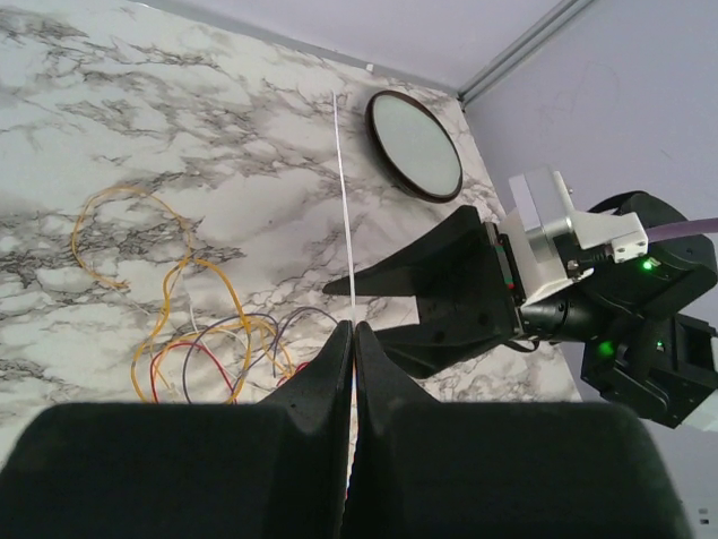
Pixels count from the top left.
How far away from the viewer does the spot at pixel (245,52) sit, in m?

0.584 m

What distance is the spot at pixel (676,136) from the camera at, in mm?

701 mm

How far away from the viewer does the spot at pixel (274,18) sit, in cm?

64.4 cm

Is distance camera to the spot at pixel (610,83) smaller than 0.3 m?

no

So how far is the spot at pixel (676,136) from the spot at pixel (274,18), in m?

0.653 m

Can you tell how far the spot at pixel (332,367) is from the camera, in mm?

100 mm

